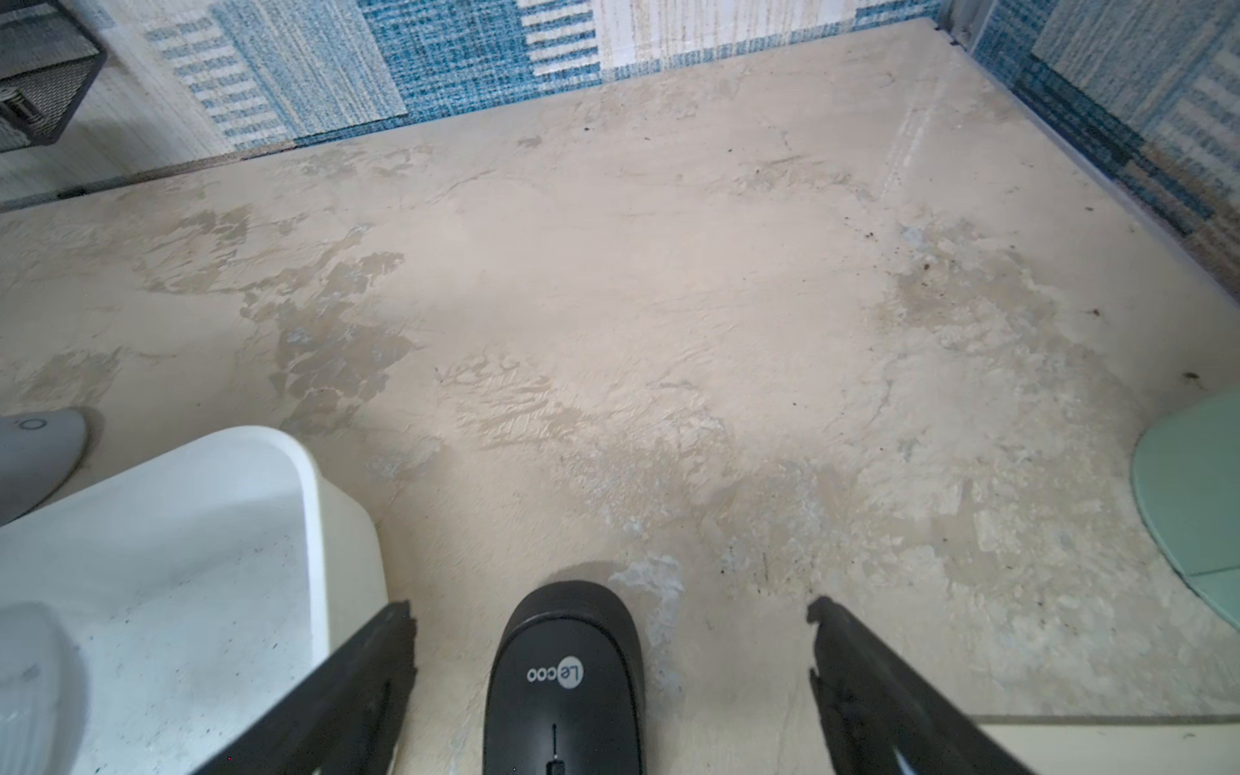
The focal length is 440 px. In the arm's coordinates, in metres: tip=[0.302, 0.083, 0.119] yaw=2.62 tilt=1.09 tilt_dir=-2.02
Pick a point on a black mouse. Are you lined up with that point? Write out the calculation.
Black mouse: at (566, 692)
Going straight down, the gripper lands at: (650, 671)
Error right in the image ~ -0.028 m
Error up in the image ~ -0.007 m
Image right, in the arm's axes = (cos(yaw), sin(yaw)) = (cos(2.62), sin(2.62)) = (-0.867, 0.498)
Image up, in the arm's axes = (-sin(yaw), cos(yaw)) = (-0.498, -0.867)
Move = error right * image right + error up * image up = -0.028 * (-0.867, 0.498) + (-0.007) * (-0.498, -0.867) = (0.028, -0.008) m
Target = tip + move = (0.302, 0.083) + (0.028, -0.008) = (0.330, 0.075) m
Distance to move = sqrt(0.028**2 + (-0.008)**2) = 0.029 m
Lined up (within 0.02 m)? 0.029 >= 0.02, so no
